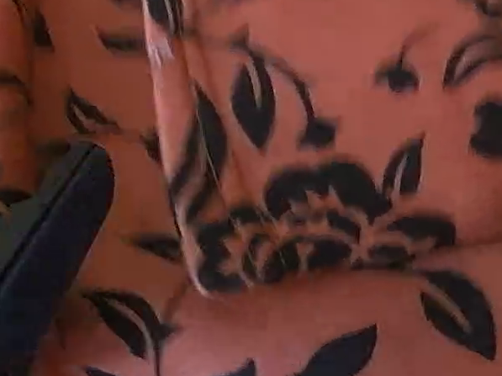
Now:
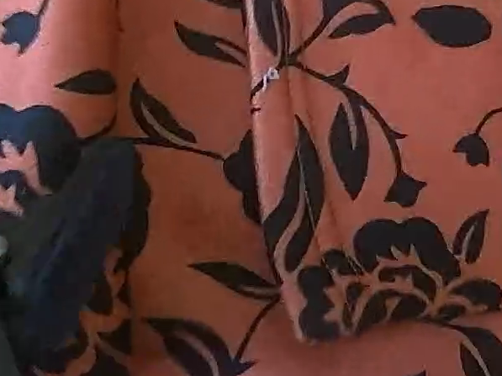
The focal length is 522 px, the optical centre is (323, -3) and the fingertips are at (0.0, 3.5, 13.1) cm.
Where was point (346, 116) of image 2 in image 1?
[249, 75]
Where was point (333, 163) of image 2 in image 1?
[236, 121]
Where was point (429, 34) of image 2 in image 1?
out of view
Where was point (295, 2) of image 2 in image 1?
out of view
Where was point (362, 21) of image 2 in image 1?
out of view
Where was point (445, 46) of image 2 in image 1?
out of view
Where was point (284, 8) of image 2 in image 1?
out of view
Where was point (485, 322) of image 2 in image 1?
[448, 263]
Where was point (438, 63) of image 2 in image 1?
[347, 2]
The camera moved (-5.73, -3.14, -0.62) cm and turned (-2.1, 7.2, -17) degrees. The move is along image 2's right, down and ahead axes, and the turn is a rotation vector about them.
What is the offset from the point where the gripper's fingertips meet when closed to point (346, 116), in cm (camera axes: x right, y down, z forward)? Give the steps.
Same point in image 1: (249, 75)
Lens distortion: small
Without the rotation = (249, 75) rotated by (2.1, -7.2, 17) degrees = (164, 22)
Shift in x = 164 - 346 = -182 px
Pixels from centre = 164 - 323 = -159 px
Depth = (focal length * move right - pixels from centre * move ahead) / shift = (522 * (-5.73) - (-159) * (-0.62)) / (-182) = (-2991.06 - 98.58) / (-182) = -3089.64 / (-182) = 17.0 cm
Right of the camera = (x - centre x) * depth / focal length = (346 - 323) * 17.0 / 522 = 0.7 cm
Down from the camera = (y - centre y) * depth / focal length = (116 - (-3)) * 17.0 / 522 = 3.9 cm
Offset = (right, down, depth) - fingertips = (0.7, 3.9, 17.0) - (0.0, 3.5, 13.1) = (0.7, 0.4, 3.9) cm
Between the fingers? no
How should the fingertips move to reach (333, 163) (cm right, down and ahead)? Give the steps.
Same point in image 1: (236, 121)
Lens distortion: small
Without the rotation = (236, 121) rotated by (2.1, -7.2, 17) degrees = (138, 64)
Shift in x = 138 - 333 = -195 px
Pixels from centre = 138 - 323 = -185 px
Depth = (focal length * move right - pixels from centre * move ahead) / shift = (522 * (-5.73) - (-185) * (-0.62)) / (-195) = (-2991.06 - 114.7) / (-195) = -3105.76 / (-195) = 15.9 cm
Right of the camera = (x - centre x) * depth / focal length = (333 - 323) * 15.9 / 522 = 0.3 cm
Down from the camera = (y - centre y) * depth / focal length = (163 - (-3)) * 15.9 / 522 = 5.1 cm
Offset = (right, down, depth) - fingertips = (0.3, 5.1, 15.9) - (0.0, 3.5, 13.1) = (0.3, 1.6, 2.8) cm
Between the fingers? no
